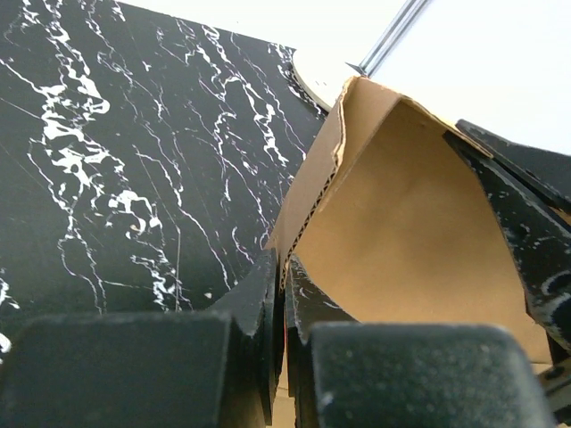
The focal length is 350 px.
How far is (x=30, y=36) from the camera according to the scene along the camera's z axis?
330mm

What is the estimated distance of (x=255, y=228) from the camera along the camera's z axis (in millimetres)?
327

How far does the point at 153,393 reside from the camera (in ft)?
0.115

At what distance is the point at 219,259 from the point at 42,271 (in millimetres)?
121

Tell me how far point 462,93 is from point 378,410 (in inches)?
30.18

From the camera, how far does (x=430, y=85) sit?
71.9 cm

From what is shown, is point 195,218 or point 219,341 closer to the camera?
point 219,341

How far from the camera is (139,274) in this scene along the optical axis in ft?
0.811

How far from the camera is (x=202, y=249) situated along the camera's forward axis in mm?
286

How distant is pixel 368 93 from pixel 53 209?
0.225 m

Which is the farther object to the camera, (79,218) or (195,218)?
(195,218)

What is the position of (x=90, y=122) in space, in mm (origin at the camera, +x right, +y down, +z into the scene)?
(-173, -84, 305)

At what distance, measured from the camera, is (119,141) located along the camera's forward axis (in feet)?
1.012

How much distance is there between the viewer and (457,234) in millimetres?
229

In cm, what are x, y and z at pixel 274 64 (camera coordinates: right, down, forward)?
(-2.0, -24.6, 55.8)

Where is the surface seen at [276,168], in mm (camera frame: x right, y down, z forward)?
(-12, -56, 399)

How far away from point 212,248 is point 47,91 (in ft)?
0.661

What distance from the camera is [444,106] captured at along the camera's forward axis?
2.299 feet

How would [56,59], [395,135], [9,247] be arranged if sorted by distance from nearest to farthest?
[395,135] < [9,247] < [56,59]

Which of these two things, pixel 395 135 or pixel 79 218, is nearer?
pixel 395 135

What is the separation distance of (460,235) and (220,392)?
0.229m

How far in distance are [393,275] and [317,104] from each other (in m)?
0.370

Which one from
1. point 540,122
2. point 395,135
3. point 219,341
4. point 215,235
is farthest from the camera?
point 540,122
